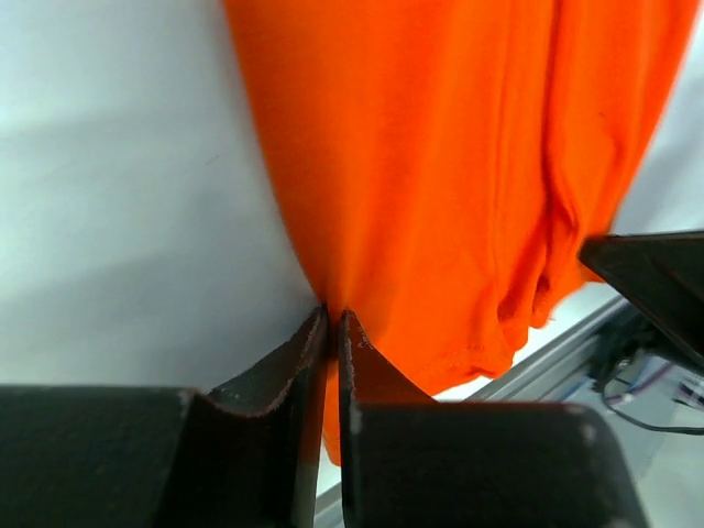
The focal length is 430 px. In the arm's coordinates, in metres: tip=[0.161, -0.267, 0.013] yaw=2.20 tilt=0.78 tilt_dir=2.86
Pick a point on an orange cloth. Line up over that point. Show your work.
Orange cloth: pixel (451, 142)
Where the gripper would land: (324, 311)
Offset right in the image ≈ 0.055 m
Offset up in the image ≈ 0.054 m
Image right, in the arm's axes = (cos(yaw), sin(yaw)) = (cos(2.20), sin(2.20)) = (-0.589, 0.808)
Image up, in the arm's axes = (-sin(yaw), cos(yaw)) = (-0.808, -0.589)
Move = offset right · image right + offset up · image up = 0.055 · (-0.589, 0.808) + 0.054 · (-0.808, -0.589) = (-0.076, 0.013) m
Target = tip + move = (0.161, -0.267) + (-0.076, 0.013) = (0.085, -0.254) m
Distance to move = √((-0.076)² + 0.013²) = 0.077 m
Lined up already (within 0.02 m)? 0.077 ≥ 0.02, so no
